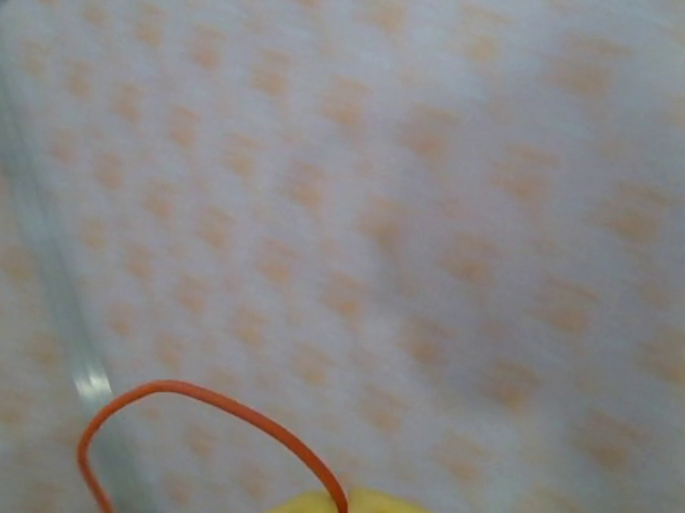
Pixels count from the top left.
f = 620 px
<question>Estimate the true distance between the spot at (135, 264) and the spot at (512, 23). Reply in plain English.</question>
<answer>That's roughly 53.9 cm.</answer>
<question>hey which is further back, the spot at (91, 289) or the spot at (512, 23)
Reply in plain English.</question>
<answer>It would be the spot at (91, 289).</answer>
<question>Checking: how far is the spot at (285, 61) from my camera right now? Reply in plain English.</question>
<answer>Maybe 64.0 cm.</answer>
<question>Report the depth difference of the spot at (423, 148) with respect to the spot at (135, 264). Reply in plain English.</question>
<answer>Around -23.0 cm, I think.</answer>
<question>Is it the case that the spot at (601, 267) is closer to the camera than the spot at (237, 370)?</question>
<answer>yes</answer>
